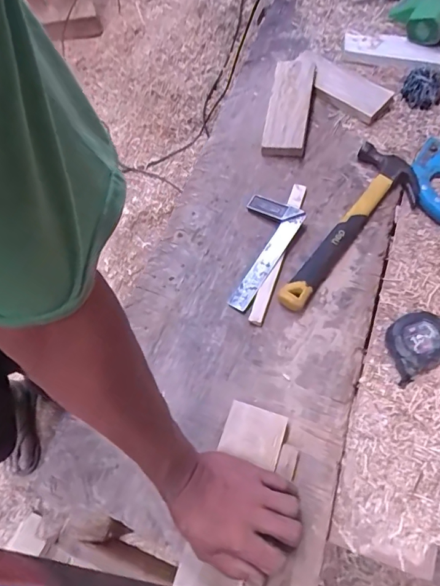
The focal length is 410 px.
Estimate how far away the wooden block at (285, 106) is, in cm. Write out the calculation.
Edges: (300, 55), (285, 157)
Physical span ≈ 17.8 cm
Span in the image = √((300 - 285)² + (157 - 55)²) = 103 px
Distance = focal length · physical span / span in the image = 410 · 17.8 / 103 = 70.9 cm
